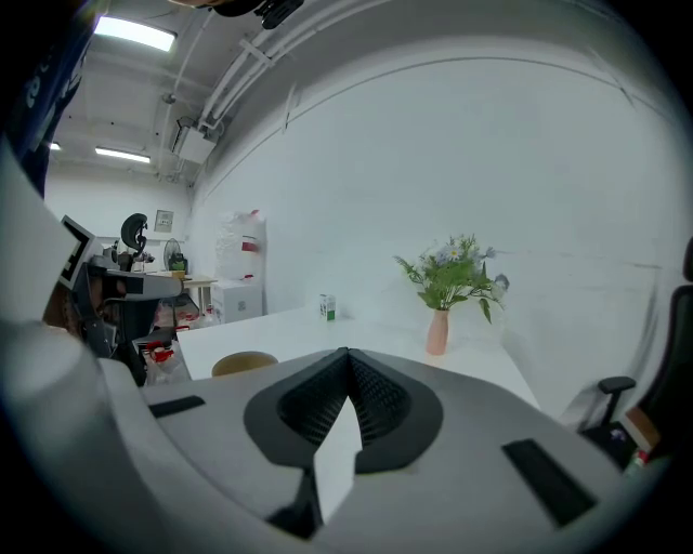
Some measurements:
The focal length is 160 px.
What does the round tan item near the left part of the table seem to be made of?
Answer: It looks like it could be cardboard or wood, but it's hard to be sure from this view.
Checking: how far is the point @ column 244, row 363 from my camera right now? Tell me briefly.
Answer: 26.6 cm.
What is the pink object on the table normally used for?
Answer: Holding flowers
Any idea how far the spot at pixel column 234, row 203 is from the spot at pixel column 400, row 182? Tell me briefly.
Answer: Close to 173.3 cm.
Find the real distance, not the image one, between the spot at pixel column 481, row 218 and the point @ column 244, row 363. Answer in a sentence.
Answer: I get 77.9 cm.
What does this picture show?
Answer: A fisheye view past a grey and black gripper shows a white table with a vase of flowers against a white wall, with a cluttered workspace in the background.
